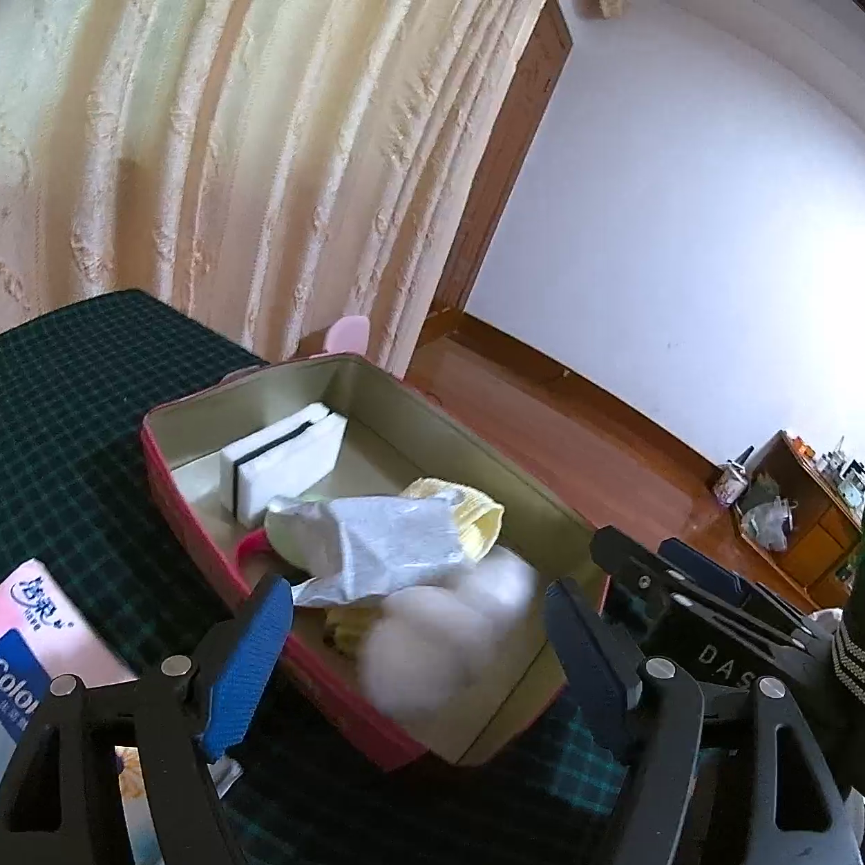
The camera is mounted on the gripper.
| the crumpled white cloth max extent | 9 centimeters |
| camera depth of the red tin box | 18 centimeters |
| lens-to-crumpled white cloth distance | 18 centimeters |
